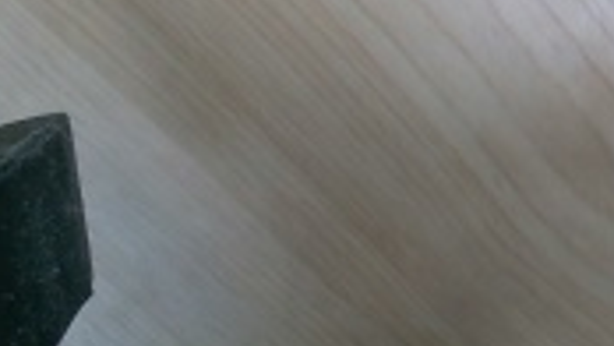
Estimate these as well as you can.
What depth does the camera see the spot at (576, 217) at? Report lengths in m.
0.122 metres.
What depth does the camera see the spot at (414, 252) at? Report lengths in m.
0.125 metres.
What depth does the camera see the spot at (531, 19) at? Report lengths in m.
0.114 metres.
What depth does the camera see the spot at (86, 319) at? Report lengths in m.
0.131 metres.
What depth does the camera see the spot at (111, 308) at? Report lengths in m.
0.130 metres.
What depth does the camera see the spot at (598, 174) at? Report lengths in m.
0.120 metres.
